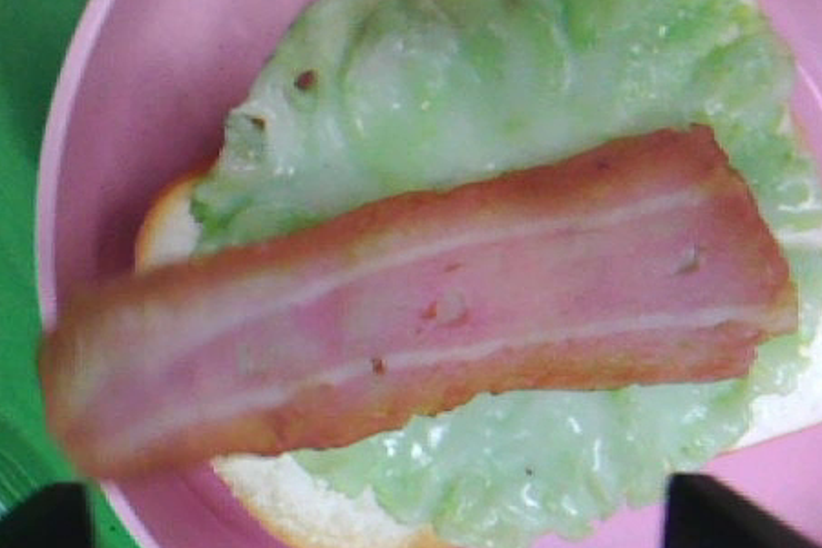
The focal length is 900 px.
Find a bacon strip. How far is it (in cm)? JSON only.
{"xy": [623, 263], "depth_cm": 14.4}
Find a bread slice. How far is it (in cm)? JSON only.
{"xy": [338, 532], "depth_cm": 19.4}
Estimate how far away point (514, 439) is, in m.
0.181
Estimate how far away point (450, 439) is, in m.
0.182
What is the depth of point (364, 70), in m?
0.161
